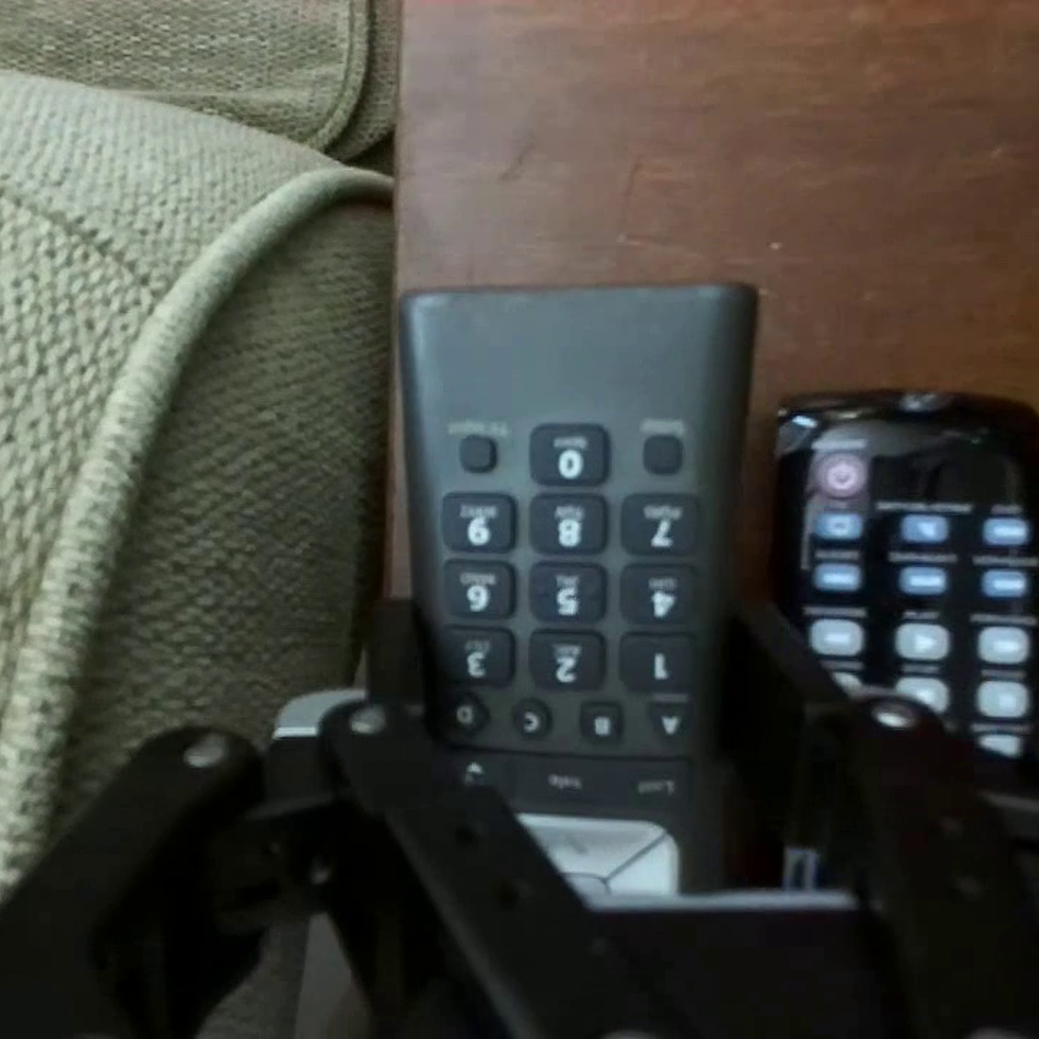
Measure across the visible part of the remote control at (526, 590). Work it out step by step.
Real size ≈ 4.6 cm
Endpoints: (413, 593), (731, 586)
Size in the image = √((731 − 413)² + (593 − 586)²) = 318 px
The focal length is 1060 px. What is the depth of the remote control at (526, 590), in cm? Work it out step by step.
Depth = focal length × real size / size in the image = 1060 × 4.6 / 318 = 15.3 cm
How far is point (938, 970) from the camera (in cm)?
7.7
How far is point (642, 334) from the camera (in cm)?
14.7
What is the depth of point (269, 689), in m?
0.186
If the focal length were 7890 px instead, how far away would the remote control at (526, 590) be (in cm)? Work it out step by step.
Depth = focal length × real size / size in the image = 7890 × 4.6 / 318 = 114.1 cm
